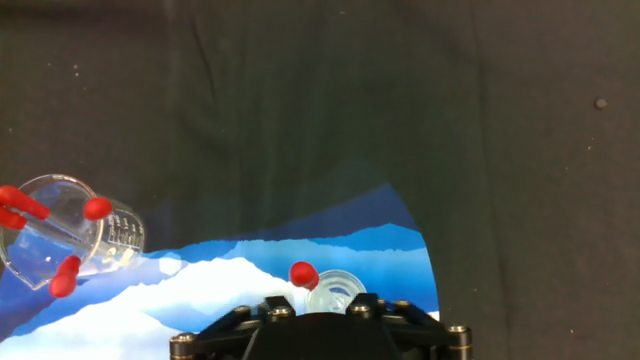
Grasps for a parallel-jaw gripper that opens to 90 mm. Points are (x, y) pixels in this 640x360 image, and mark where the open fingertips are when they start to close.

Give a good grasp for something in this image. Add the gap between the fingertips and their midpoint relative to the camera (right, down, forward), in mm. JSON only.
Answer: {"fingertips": [[295, 303], [309, 246]], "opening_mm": 36, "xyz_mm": [-14, 56, 288]}

